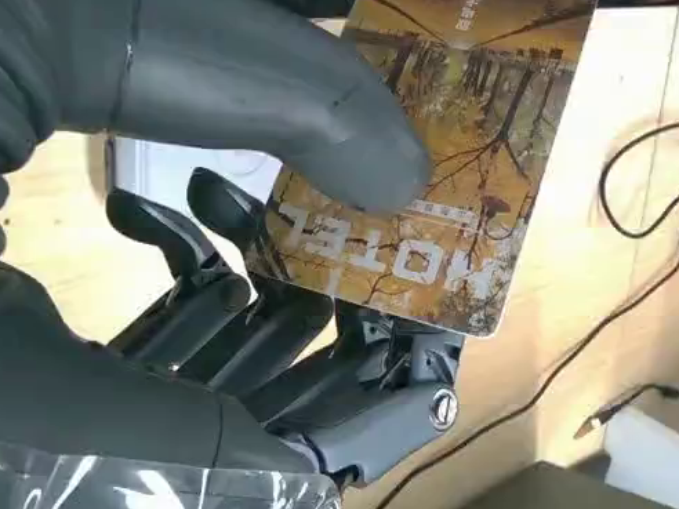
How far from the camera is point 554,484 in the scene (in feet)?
1.683

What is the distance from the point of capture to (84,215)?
0.274 meters

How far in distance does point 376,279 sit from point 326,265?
1.1cm

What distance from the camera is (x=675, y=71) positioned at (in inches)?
18.64

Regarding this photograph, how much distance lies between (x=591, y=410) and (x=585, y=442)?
0.039 m

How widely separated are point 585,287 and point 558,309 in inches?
1.48

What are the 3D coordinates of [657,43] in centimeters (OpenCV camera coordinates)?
(25.0, -16.7, 44.8)

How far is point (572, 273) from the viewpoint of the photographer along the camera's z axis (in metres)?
0.498

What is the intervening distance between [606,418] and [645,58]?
1.229 ft

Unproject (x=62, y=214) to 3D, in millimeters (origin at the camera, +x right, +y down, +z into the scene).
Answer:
(-116, -17, 270)

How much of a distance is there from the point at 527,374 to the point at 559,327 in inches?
2.01

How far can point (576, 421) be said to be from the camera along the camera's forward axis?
596 mm

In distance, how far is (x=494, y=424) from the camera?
50.2 centimetres

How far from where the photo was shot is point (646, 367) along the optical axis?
64.3 centimetres

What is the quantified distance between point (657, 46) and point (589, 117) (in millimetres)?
88

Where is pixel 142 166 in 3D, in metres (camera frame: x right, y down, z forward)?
(-0.082, -0.037, 0.266)

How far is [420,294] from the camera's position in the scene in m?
0.118

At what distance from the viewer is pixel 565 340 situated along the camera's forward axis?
532 millimetres

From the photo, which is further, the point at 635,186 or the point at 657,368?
the point at 657,368
